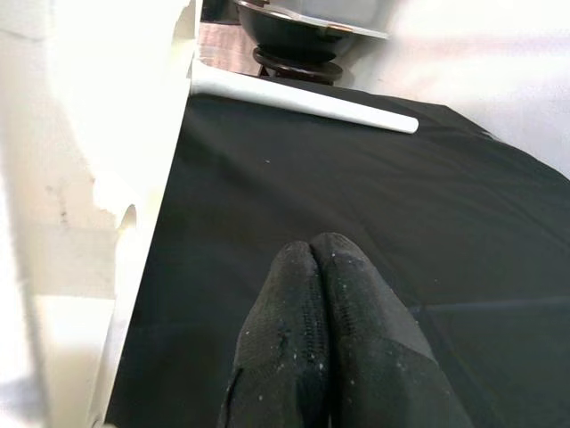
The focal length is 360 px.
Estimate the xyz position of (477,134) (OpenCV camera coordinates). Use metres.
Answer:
(0.381, -0.159, 0.726)

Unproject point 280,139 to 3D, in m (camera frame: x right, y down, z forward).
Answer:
(-0.011, -0.099, 0.488)

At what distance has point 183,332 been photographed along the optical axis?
0.22 metres

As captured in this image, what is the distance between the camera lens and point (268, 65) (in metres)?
0.86

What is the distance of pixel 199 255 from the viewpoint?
275mm

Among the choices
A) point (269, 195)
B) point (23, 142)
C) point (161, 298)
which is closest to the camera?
point (23, 142)

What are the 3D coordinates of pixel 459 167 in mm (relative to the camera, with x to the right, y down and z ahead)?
(263, -71, 558)

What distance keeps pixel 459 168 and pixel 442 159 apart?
3.0cm

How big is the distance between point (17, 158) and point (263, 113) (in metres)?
0.51

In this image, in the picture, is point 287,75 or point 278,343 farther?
point 287,75

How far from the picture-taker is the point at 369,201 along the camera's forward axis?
411 mm

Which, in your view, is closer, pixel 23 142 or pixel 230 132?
pixel 23 142

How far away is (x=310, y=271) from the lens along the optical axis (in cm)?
7.7

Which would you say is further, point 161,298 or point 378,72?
point 378,72

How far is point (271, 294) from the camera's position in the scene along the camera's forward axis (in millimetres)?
73

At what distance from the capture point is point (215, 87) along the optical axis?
51.2 cm

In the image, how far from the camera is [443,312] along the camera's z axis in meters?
0.29

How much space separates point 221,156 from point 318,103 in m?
0.23

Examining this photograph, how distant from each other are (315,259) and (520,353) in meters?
0.27

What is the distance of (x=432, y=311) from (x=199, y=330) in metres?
0.18

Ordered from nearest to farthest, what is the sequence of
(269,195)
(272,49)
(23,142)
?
1. (23,142)
2. (269,195)
3. (272,49)

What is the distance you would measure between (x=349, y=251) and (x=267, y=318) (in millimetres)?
25

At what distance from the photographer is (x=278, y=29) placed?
815 mm
